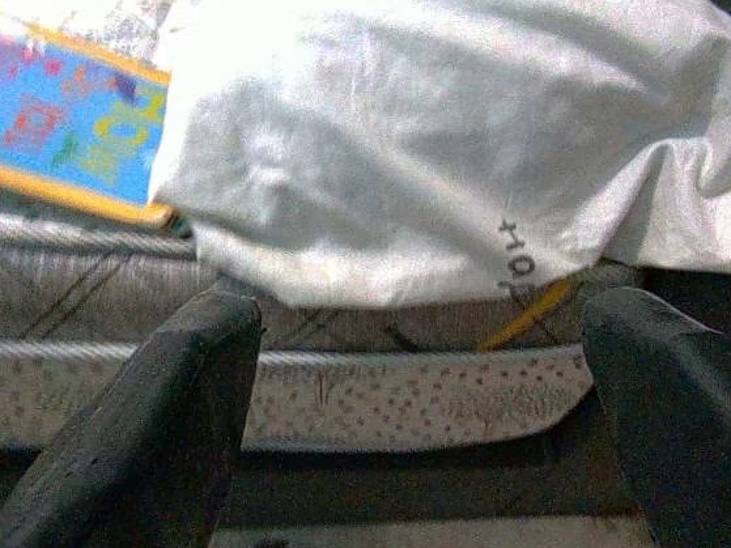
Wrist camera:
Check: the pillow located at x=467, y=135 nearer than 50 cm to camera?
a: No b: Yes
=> b
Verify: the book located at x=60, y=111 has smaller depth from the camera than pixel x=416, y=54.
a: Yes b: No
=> b
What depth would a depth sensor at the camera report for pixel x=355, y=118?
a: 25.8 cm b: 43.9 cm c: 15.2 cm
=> a
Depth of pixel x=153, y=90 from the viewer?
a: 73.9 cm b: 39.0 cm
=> b
